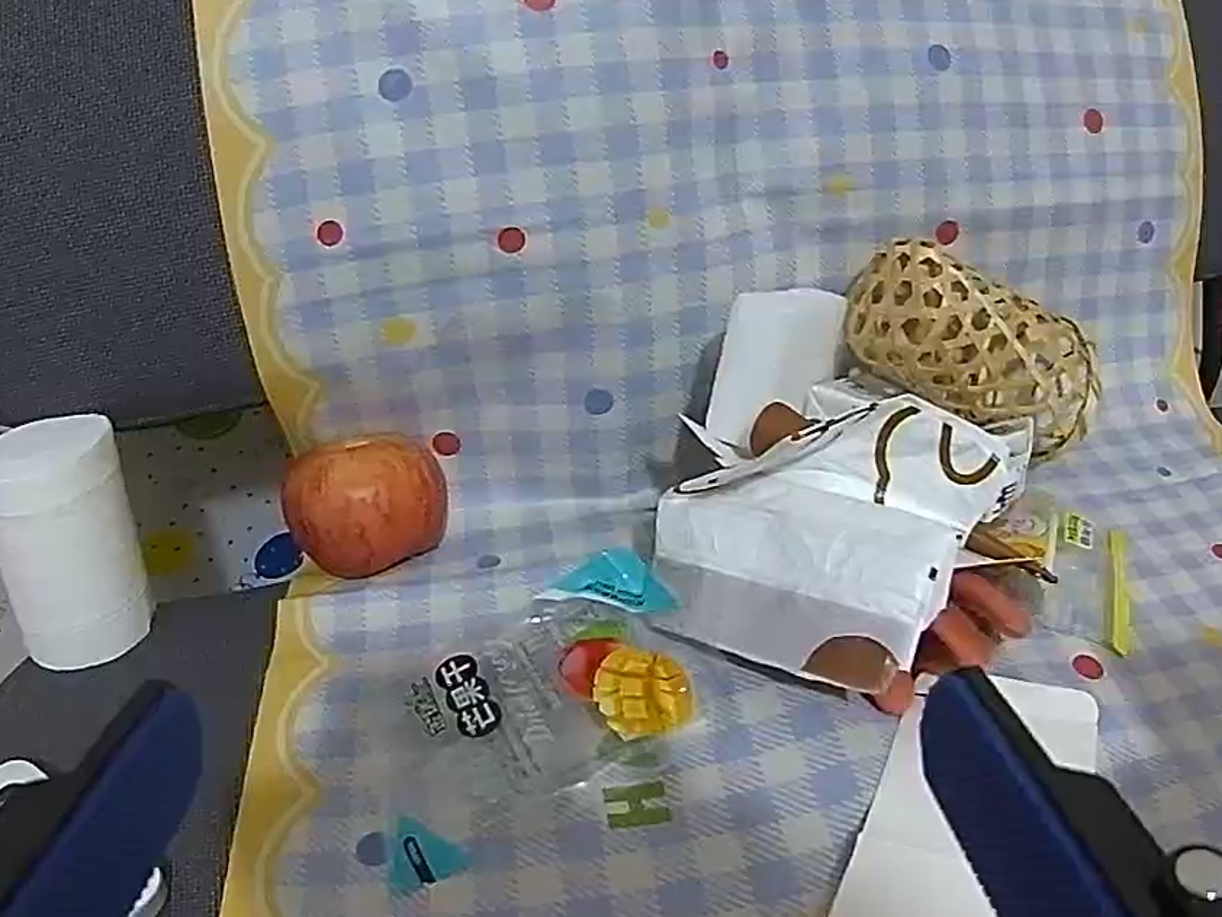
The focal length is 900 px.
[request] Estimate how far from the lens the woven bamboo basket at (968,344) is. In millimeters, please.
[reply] Roughly 401 mm
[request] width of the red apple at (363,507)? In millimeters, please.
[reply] Roughly 79 mm
